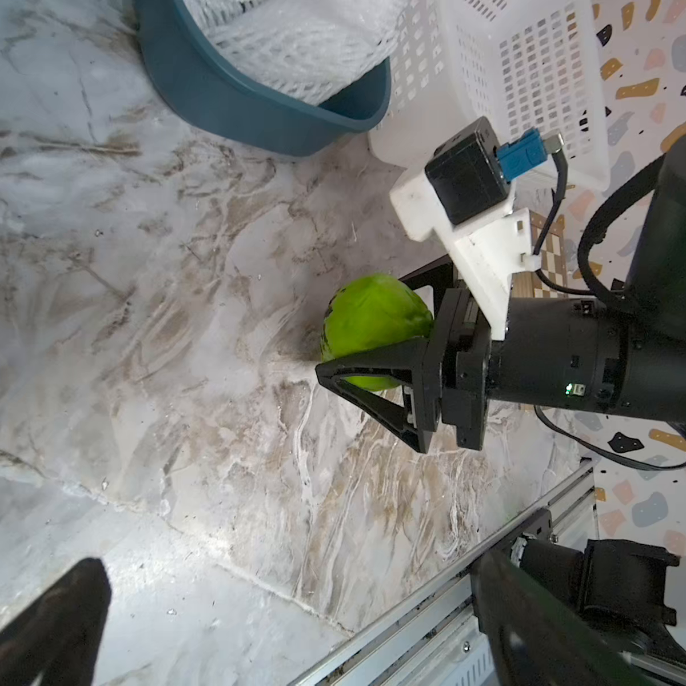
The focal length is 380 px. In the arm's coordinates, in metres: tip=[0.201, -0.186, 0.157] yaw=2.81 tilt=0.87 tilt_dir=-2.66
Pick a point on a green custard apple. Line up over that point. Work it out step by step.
Green custard apple: pixel (375, 320)
Going straight down, the gripper lands at: (127, 485)
Offset right in the picture ~ 0.124 m
Offset up in the picture ~ 0.087 m
Picture right, in the arm's axes = (cos(yaw), sin(yaw)) = (cos(2.81), sin(2.81)) = (-0.946, 0.326)
Picture up, in the arm's axes = (-sin(yaw), cos(yaw)) = (-0.326, -0.946)
Move = offset right * picture right + offset up * picture up = 0.124 * (-0.946, 0.326) + 0.087 * (-0.326, -0.946) = (-0.146, -0.042) m
Target = tip + move = (0.201, -0.186) + (-0.146, -0.042) = (0.055, -0.228) m
Distance to move = sqrt((-0.146)**2 + (-0.042)**2) = 0.152 m
Lined up before the move (within 0.02 m)? 0.152 >= 0.02, so no
